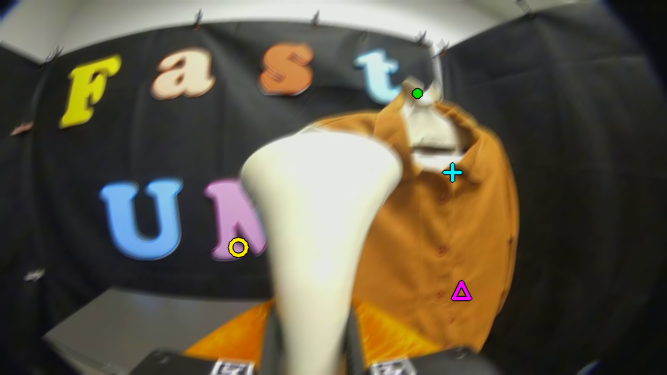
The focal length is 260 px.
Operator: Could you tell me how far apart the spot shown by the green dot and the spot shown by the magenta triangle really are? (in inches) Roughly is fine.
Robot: Straight line: 17 in.
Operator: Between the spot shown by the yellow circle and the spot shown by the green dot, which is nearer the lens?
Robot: The spot shown by the green dot, it seems.
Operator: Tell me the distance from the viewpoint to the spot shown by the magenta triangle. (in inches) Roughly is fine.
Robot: Roughly 16 in from the viewpoint.
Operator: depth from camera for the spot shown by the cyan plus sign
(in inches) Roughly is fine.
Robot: That's 16 in.
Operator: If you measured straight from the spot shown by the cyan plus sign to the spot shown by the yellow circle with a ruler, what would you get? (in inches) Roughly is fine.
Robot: 29 in or so.
